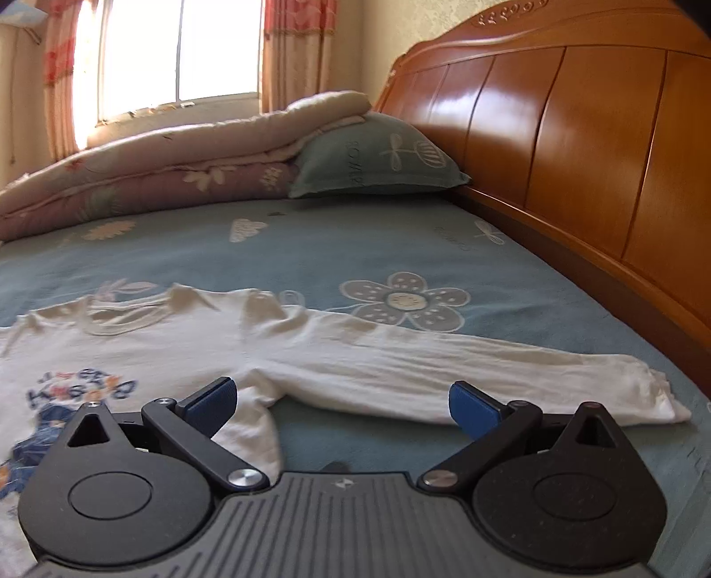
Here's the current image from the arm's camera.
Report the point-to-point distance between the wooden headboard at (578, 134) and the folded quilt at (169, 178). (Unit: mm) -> 966 mm
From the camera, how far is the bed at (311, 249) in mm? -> 528 mm
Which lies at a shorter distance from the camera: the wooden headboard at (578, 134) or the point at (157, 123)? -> the wooden headboard at (578, 134)
